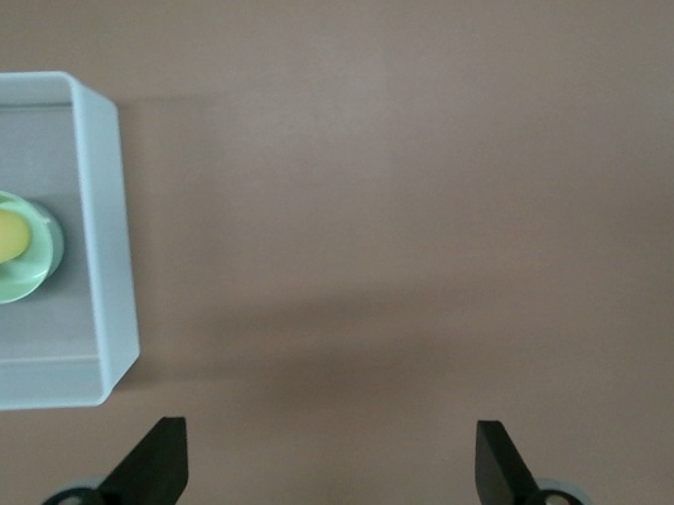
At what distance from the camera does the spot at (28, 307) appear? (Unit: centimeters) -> 59.6cm
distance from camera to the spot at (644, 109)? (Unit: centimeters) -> 54.5cm
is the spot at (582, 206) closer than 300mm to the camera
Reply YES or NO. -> NO
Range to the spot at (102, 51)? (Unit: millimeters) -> 542mm
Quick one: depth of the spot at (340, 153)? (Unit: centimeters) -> 55.9cm
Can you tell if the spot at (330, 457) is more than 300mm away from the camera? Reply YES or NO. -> YES
